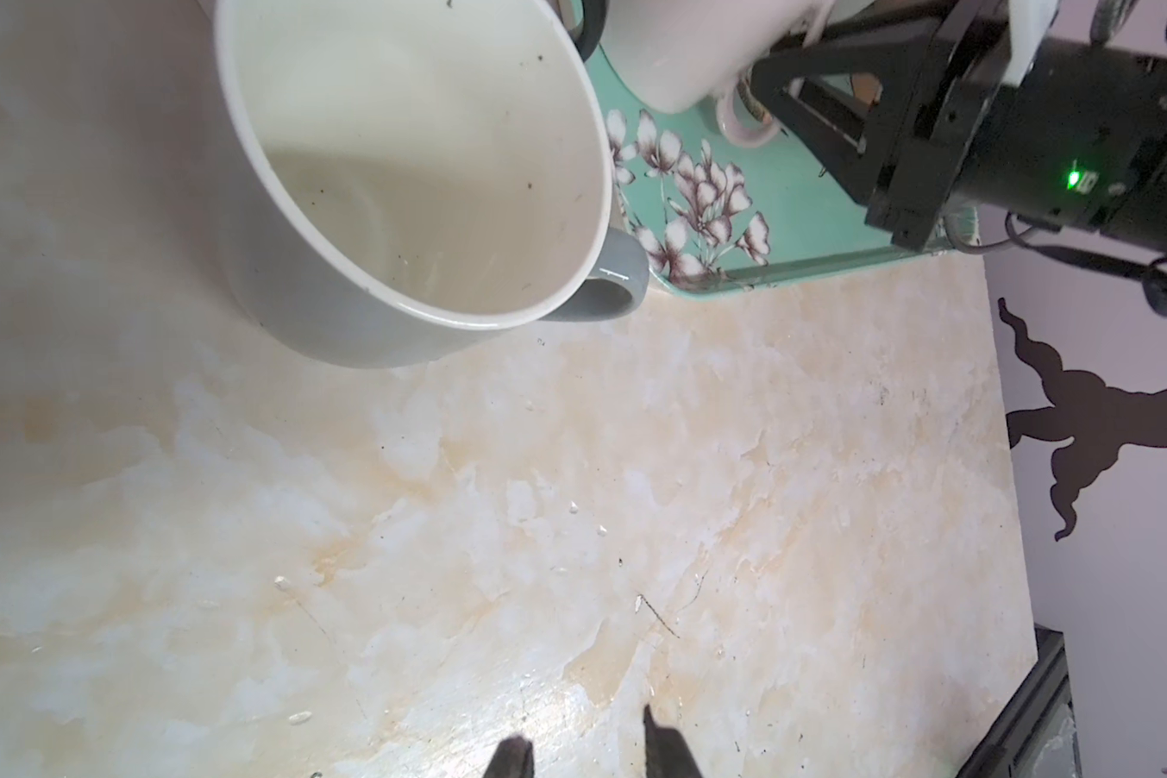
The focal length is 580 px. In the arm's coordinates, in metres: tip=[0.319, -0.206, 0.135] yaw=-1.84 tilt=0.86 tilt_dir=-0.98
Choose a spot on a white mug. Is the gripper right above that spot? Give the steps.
White mug: pixel (367, 58)
Spot straight below the gripper: (356, 652)
Gap right in the image ≈ -0.023 m
Gap up in the image ≈ 0.151 m
Image right, in the arm's axes = (cos(yaw), sin(yaw)) = (cos(-1.84), sin(-1.84)) = (-0.266, -0.964)
Image up, in the arm's axes = (-sin(yaw), cos(yaw)) = (0.964, -0.266)
Move = gap right · image right + gap up · image up = -0.023 · (-0.266, -0.964) + 0.151 · (0.964, -0.266) = (0.152, -0.018) m
Target = tip + move = (0.319, -0.206) + (0.152, -0.018) = (0.471, -0.224) m
Distance to move = √(0.152² + (-0.018)²) = 0.153 m
Lined up (within 0.02 m)? 0.153 ≥ 0.02, so no
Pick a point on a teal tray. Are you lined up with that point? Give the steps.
Teal tray: pixel (775, 226)
Spot straight below the gripper: (356, 652)
Gap right in the image ≈ 0.234 m
Gap up in the image ≈ 0.209 m
Image right, in the arm's axes = (cos(yaw), sin(yaw)) = (cos(-1.84), sin(-1.84)) = (-0.266, -0.964)
Image up, in the arm's axes = (-sin(yaw), cos(yaw)) = (0.964, -0.266)
Move = gap right · image right + gap up · image up = 0.234 · (-0.266, -0.964) + 0.209 · (0.964, -0.266) = (0.139, -0.281) m
Target = tip + move = (0.319, -0.206) + (0.139, -0.281) = (0.458, -0.487) m
Distance to move = √(0.139² + (-0.281)²) = 0.313 m
Lined up (within 0.02 m)? 0.313 ≥ 0.02, so no
